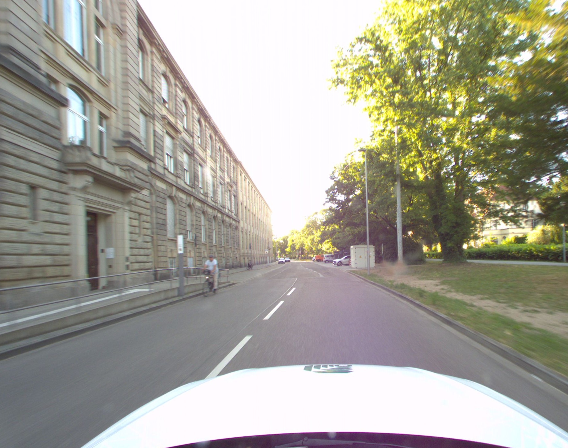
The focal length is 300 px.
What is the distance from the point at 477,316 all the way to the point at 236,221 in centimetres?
3885

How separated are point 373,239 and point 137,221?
33.1 meters

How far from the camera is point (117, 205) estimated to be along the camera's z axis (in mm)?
13911

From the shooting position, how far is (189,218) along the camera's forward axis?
2647 centimetres

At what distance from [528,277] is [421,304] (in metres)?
6.98

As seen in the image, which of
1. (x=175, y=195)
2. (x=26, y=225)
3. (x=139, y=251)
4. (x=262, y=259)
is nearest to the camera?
(x=26, y=225)

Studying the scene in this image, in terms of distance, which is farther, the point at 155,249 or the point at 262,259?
the point at 262,259

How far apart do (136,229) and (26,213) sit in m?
5.80

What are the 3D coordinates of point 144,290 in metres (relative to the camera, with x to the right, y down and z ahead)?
(-5.37, 2.66, 12.31)

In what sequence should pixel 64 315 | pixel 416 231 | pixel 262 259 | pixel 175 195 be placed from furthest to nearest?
pixel 262 259, pixel 416 231, pixel 175 195, pixel 64 315

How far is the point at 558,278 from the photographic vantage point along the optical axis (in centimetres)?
960

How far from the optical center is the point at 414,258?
30.3 meters

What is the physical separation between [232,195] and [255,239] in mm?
20120

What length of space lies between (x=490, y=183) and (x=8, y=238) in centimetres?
2531

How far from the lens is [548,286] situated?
8.48 m

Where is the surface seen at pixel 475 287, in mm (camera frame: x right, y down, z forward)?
(6972, 2261, 9754)

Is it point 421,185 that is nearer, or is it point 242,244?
point 421,185

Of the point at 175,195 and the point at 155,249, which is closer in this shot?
the point at 155,249

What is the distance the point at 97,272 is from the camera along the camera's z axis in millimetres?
13658

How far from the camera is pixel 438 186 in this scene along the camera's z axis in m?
20.4

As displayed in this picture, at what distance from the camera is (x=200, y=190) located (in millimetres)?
30060

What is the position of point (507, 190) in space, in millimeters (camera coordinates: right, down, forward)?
(8913, -1316, 10835)

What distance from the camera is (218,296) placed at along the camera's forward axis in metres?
12.6
